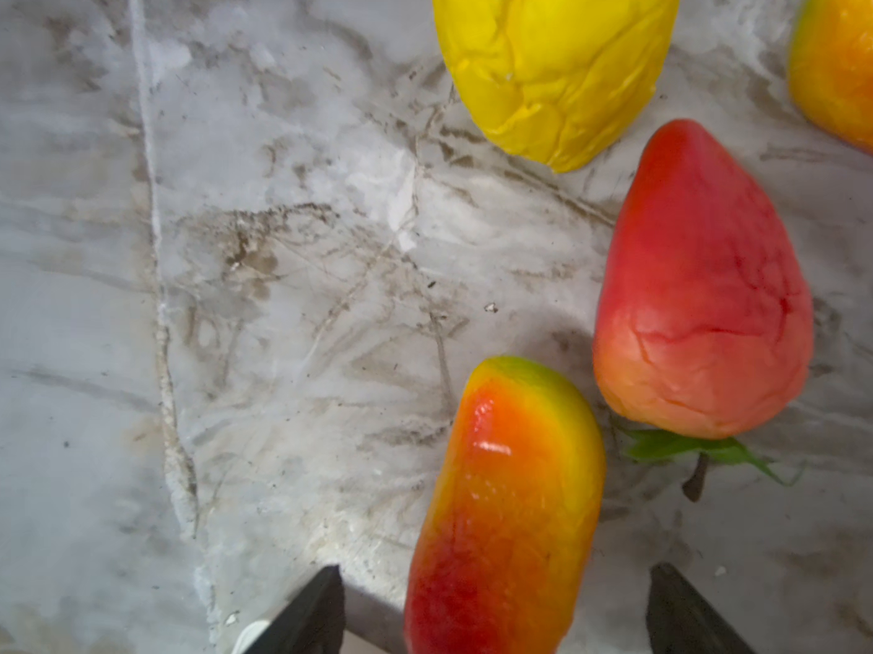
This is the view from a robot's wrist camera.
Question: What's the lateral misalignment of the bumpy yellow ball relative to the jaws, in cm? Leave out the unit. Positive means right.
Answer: 1.4

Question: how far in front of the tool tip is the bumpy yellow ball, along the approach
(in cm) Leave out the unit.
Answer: 4.5

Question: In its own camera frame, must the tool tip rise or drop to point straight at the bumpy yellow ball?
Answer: up

